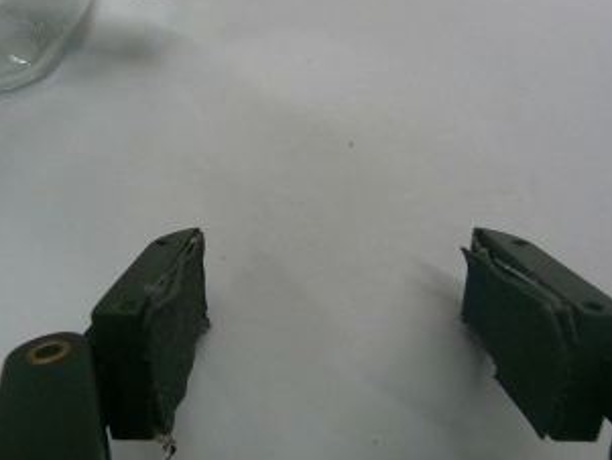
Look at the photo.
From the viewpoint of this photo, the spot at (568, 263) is twelve centimetres away.
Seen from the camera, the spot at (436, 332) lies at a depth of eleven centimetres.
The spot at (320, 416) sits ten centimetres from the camera.
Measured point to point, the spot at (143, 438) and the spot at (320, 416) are four centimetres apart.
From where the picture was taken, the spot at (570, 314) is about six centimetres away.
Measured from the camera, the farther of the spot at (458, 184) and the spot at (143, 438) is the spot at (458, 184).
